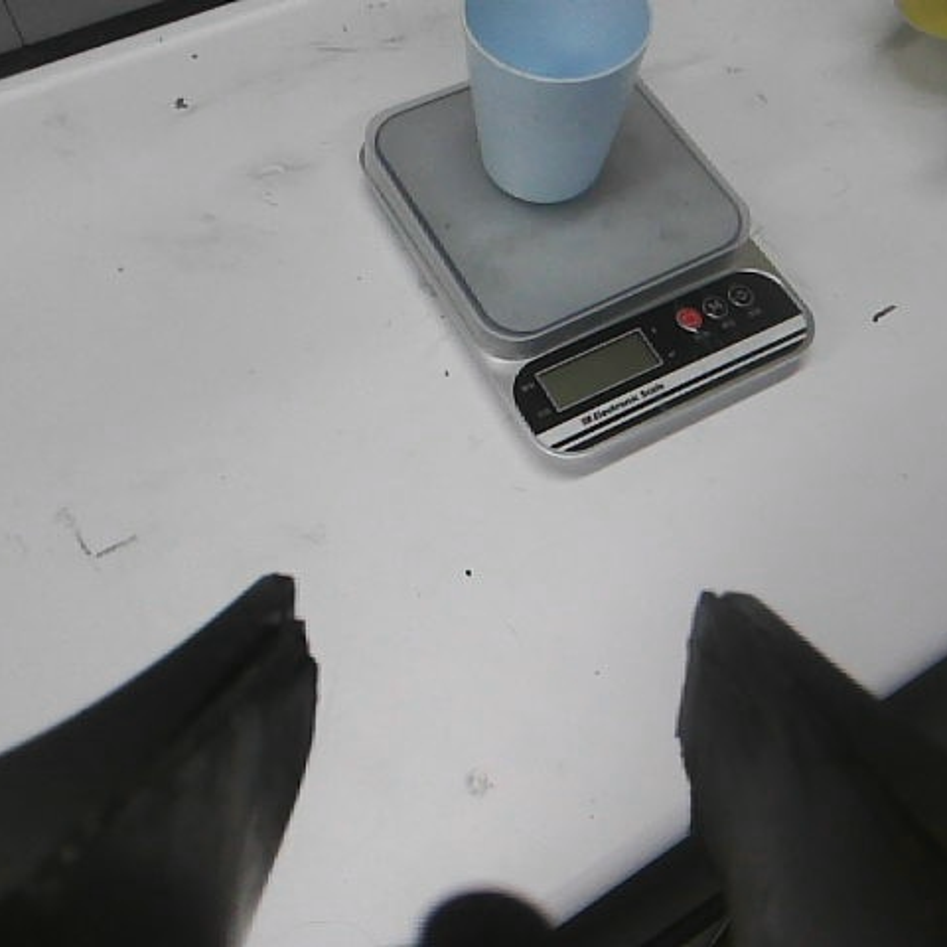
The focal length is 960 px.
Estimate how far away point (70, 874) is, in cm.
6.4
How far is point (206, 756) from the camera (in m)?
0.085
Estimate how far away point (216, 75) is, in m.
0.524
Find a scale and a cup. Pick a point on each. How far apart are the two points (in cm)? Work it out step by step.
Scale: at (622, 310), depth ≈ 43.0 cm
Cup: at (565, 60), depth ≈ 42.4 cm
Gap across the image ≈ 11.2 cm
Depth gap = 43.0 - 42.4 = 0.6 cm
Total distance = √(gap across the image² + depth gap²) = √(11.2² + 0.6²) = 11.2 cm
